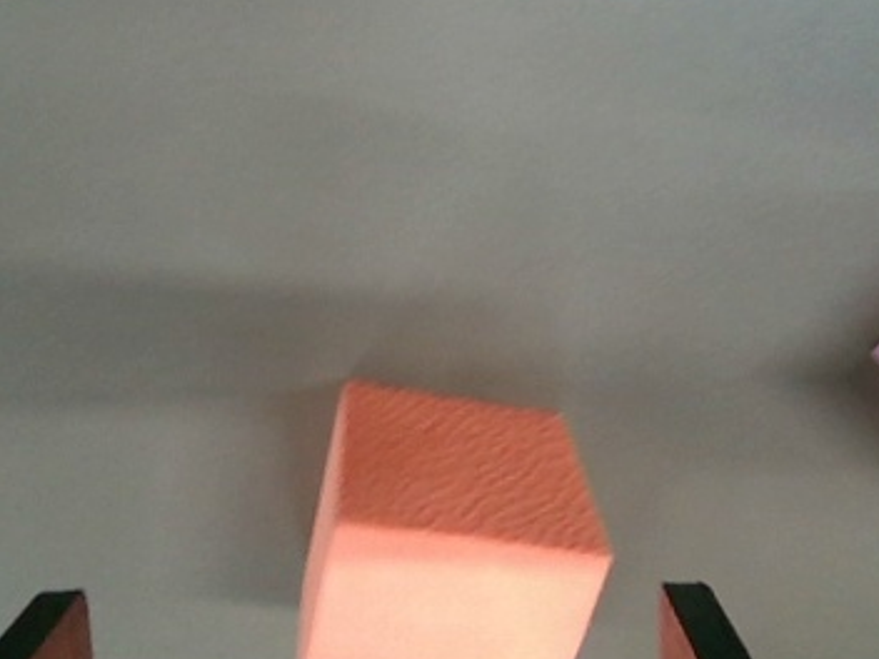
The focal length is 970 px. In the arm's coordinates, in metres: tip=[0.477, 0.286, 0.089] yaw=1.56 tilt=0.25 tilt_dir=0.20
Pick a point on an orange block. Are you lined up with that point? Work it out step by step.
Orange block: pixel (460, 557)
Spot straight below the gripper: (375, 354)
Gap right in the picture ≈ 0.017 m
Gap up in the picture ≈ -0.020 m
Picture right, in the arm's axes = (cos(yaw), sin(yaw)) = (cos(1.56), sin(1.56)) = (0.011, 1.000)
Picture up, in the arm's axes = (-sin(yaw), cos(yaw)) = (-1.000, 0.011)
Move = gap right × picture right + gap up × picture up = 0.017 × (0.011, 1.000) + (-0.020) × (-1.000, 0.011) = (0.020, 0.017) m
New position = tip + move = (0.477, 0.286) + (0.020, 0.017) = (0.497, 0.303) m
Length of the move = √(0.020² + 0.017²) = 0.026 m
Lined up (within 0.02 m)? 0.026 ≥ 0.02, so no
